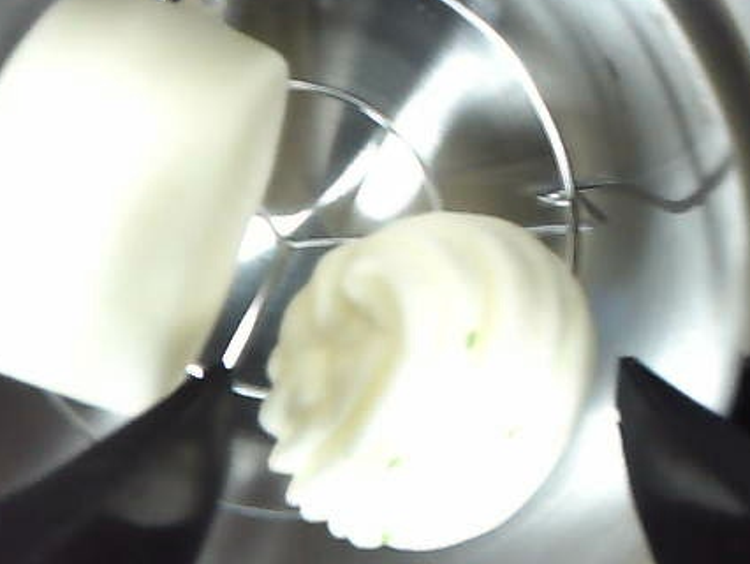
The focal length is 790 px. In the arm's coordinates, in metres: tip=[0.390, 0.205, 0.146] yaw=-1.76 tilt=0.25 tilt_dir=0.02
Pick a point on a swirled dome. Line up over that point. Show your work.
Swirled dome: at (428, 376)
Where the gripper would land: (430, 387)
Gap right in the picture ≈ -0.001 m
Gap up in the picture ≈ 0.004 m
Picture right, in the arm's axes = (cos(yaw), sin(yaw)) = (cos(-1.76), sin(-1.76)) = (-0.188, -0.982)
Picture up, in the arm's axes = (-sin(yaw), cos(yaw)) = (0.982, -0.188)
Move = gap right × picture right + gap up × picture up = -0.001 × (-0.188, -0.982) + 0.004 × (0.982, -0.188) = (0.004, 0.000) m
New position = tip + move = (0.390, 0.205) + (0.004, 0.000) = (0.394, 0.205) m
Distance to move = √(0.004² + 0.000²) = 0.004 m
Lined up already (within 0.02 m)? 0.004 < 0.02, so yes
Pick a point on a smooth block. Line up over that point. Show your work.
Smooth block: at (102, 210)
Where the gripper would land: (430, 387)
Gap right in the picture ≈ -0.042 m
Gap up in the picture ≈ 0.029 m
Picture right, in the arm's axes = (cos(yaw), sin(yaw)) = (cos(-1.76), sin(-1.76)) = (-0.188, -0.982)
Picture up, in the arm's axes = (-sin(yaw), cos(yaw)) = (0.982, -0.188)
Move = gap right × picture right + gap up × picture up = -0.042 × (-0.188, -0.982) + 0.029 × (0.982, -0.188) = (0.036, 0.036) m
New position = tip + move = (0.390, 0.205) + (0.036, 0.036) = (0.426, 0.241) m
Distance to move = √(0.036² + 0.036²) = 0.051 m
Lined up already (within 0.02 m)? 0.051 ≥ 0.02, so no
